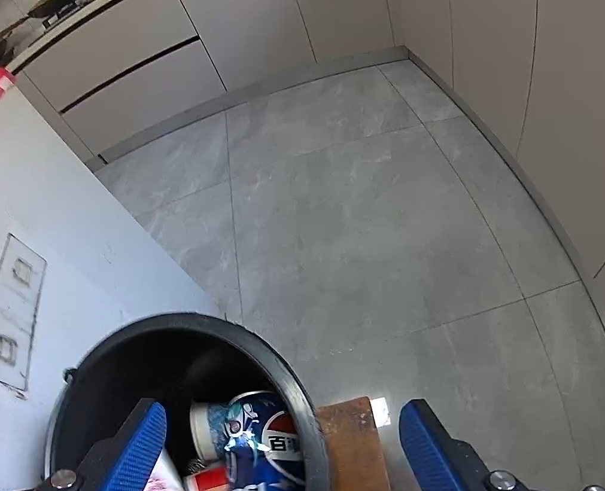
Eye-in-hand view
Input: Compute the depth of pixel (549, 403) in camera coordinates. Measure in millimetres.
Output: ~692 millimetres.
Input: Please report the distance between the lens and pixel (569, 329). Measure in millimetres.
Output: ~779 millimetres.
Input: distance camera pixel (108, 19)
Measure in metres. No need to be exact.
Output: ~1.17 metres.
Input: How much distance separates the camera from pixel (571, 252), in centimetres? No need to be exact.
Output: ~85 centimetres.
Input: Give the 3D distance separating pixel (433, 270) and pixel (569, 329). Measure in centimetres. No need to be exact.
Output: ~43 centimetres.
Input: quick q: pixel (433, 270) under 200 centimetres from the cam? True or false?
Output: True.
